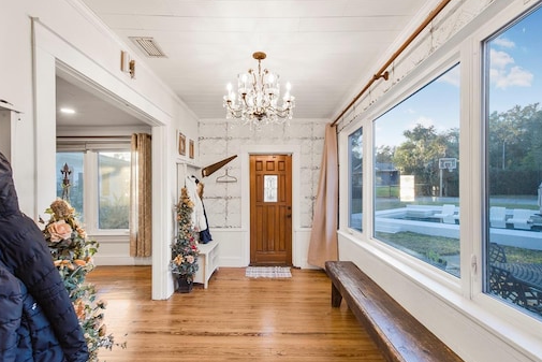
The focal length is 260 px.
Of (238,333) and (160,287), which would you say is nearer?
(238,333)

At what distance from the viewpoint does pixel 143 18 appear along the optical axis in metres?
1.87

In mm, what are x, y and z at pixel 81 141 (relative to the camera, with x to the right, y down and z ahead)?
(-3323, -692, 4680)

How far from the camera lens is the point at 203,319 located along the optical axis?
8.82ft

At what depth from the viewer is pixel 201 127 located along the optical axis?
14.8 feet

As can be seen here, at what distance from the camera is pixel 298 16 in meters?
1.81

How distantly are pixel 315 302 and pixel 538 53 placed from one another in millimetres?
2846

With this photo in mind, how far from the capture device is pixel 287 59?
2428 millimetres

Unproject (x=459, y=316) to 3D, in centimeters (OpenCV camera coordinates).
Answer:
(101, 73, 139)

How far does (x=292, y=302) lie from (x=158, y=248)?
173 cm

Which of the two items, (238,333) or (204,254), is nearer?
(238,333)

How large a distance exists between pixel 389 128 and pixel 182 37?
2.05 meters

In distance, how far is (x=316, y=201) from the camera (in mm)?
4334

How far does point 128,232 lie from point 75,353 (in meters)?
4.13

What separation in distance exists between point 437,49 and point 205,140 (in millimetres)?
3611

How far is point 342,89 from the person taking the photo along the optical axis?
10.5 ft

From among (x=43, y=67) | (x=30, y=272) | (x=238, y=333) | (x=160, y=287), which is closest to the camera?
(x=30, y=272)

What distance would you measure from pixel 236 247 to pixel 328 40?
3.45m

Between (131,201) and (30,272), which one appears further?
(131,201)

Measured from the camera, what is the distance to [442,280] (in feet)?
5.50

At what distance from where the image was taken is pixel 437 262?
1830 millimetres

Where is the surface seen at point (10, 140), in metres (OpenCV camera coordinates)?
(-1.18, -0.18, 1.21)

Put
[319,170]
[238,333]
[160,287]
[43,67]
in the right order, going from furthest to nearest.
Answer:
[319,170], [160,287], [238,333], [43,67]
